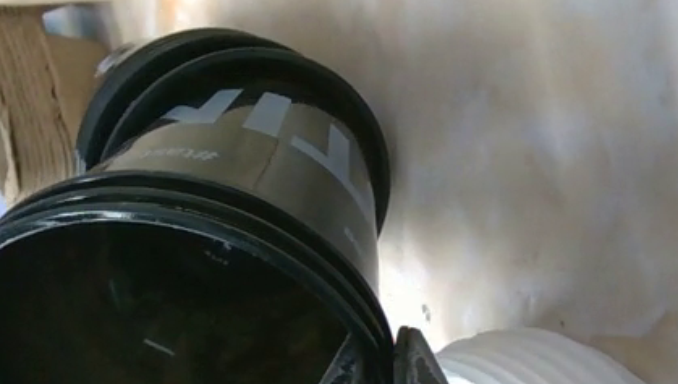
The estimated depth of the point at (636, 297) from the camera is 16.0 centimeters.
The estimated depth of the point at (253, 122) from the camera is 16.6 centimeters.
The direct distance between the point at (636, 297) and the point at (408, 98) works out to 9.4 centimeters.
